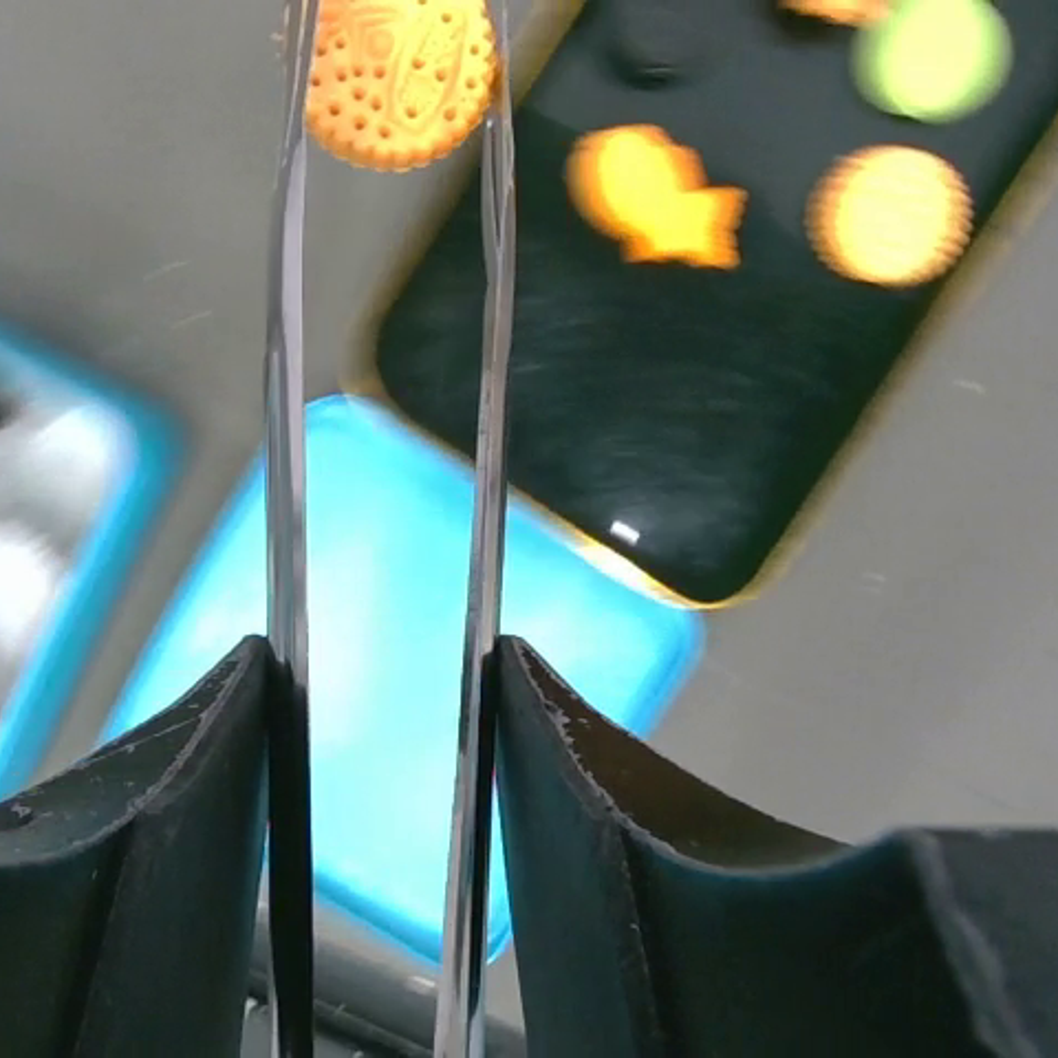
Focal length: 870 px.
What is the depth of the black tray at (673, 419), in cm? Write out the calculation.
True span ≈ 17.4 cm
Opposite edges: (544, 71), (923, 318)
Span in the image = sqrt((923 - 544)^2 + (318 - 71)^2) = 452 px
Depth = focal length * true span / span in the image = 870 * 17.4 / 452 = 33.5 cm
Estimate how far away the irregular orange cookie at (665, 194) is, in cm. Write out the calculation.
True span ≈ 6.8 cm
Opposite edges: (567, 186), (743, 202)
Span in the image = sqrt((743 - 567)^2 + (202 - 186)^2) = 177 px
Depth = focal length * true span / span in the image = 870 * 6.8 / 177 = 33.4 cm
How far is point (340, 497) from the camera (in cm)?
34.4
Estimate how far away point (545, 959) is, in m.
0.092
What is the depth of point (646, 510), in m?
0.343
